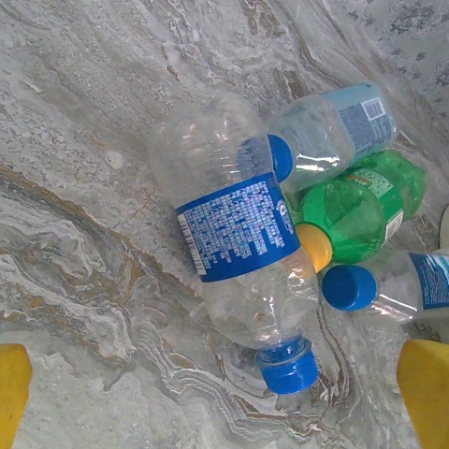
finger alignment to the blue-labelled bottle at (x=209, y=153): left: 0 cm, then up: 3 cm
the blue label at (x=238, y=229) L/R: right
gripper lateral delta to the orange cap: right: 6 cm
the green bottle at (x=350, y=212) separation from fingertips: 17 cm
distance camera to the orange cap: 21 cm
